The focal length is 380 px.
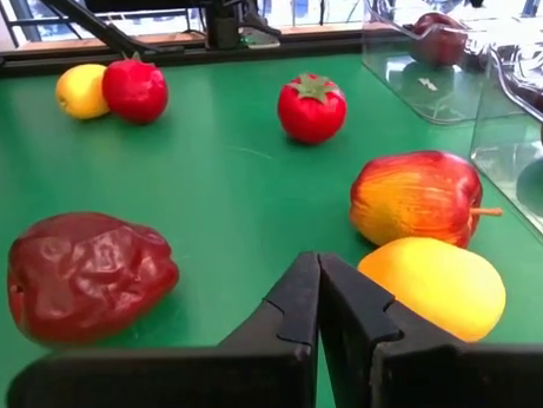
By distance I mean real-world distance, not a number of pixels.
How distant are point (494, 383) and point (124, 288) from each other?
0.655 feet

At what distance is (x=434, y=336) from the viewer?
0.060 metres

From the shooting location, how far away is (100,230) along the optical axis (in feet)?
0.686

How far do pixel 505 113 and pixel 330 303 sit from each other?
0.330 meters

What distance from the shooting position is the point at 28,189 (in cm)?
35.3

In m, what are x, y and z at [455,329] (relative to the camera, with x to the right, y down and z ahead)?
(0.093, 0.064, 0.190)

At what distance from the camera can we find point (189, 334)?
0.762ft

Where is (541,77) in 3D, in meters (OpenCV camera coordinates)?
(0.295, -0.139, 0.404)

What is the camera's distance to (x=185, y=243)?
0.293 metres

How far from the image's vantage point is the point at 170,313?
0.244 metres

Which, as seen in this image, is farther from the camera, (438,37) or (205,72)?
(205,72)

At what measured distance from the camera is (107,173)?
371 mm

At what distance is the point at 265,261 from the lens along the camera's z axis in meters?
0.277

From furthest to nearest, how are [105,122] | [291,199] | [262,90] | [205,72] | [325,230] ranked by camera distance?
[205,72] > [262,90] > [105,122] > [291,199] > [325,230]

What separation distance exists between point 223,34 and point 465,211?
483mm

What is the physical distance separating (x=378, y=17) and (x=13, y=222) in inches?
18.86

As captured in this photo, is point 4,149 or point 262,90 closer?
point 4,149

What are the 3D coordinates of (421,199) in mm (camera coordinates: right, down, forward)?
(93, -3, 234)

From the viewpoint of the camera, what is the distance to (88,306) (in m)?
0.194

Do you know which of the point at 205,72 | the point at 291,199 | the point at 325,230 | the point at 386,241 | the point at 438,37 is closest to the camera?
the point at 386,241

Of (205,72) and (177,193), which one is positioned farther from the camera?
(205,72)

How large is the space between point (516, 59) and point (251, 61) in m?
0.384

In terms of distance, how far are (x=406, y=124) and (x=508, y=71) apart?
4.38 inches
